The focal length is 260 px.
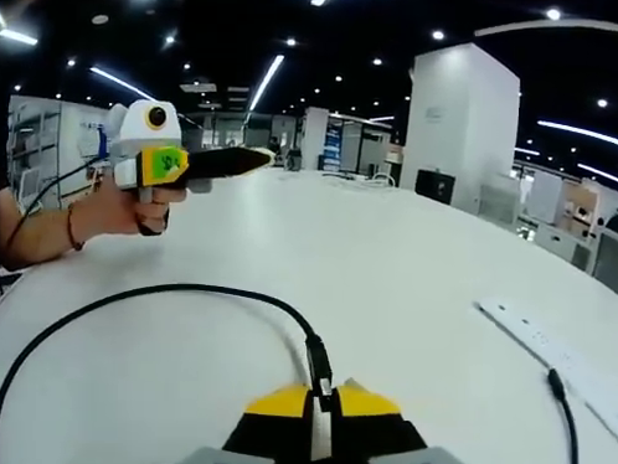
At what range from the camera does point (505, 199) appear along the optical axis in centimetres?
175.3

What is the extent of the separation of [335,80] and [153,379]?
17.531ft

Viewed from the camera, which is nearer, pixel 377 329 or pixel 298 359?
pixel 298 359

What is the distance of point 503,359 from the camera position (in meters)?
0.16

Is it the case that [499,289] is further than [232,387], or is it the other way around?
[499,289]

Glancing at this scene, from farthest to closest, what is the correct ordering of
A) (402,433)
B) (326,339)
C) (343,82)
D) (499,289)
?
(343,82) → (499,289) → (326,339) → (402,433)

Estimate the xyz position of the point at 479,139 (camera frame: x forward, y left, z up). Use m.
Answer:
(2.168, -1.730, 1.009)

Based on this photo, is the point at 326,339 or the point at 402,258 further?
the point at 402,258

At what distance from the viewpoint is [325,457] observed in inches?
3.57

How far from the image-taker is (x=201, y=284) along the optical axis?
0.24 m

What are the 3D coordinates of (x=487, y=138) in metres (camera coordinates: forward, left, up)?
(2.184, -1.856, 1.055)

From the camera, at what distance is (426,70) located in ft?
8.30

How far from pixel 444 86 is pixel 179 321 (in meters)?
3.16

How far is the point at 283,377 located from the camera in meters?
0.14

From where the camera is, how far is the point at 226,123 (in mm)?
5726

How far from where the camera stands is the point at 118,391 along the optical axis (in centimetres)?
10.4

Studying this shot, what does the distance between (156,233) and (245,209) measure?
281 mm

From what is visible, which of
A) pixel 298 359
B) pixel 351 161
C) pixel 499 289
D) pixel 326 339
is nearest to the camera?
pixel 298 359

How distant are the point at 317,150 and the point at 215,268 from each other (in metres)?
5.80

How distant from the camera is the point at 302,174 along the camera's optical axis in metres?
1.38

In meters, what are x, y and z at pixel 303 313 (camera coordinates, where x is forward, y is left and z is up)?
(0.213, 0.005, -0.068)

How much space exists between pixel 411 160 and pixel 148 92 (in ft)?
17.17

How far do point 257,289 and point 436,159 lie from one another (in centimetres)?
283.2
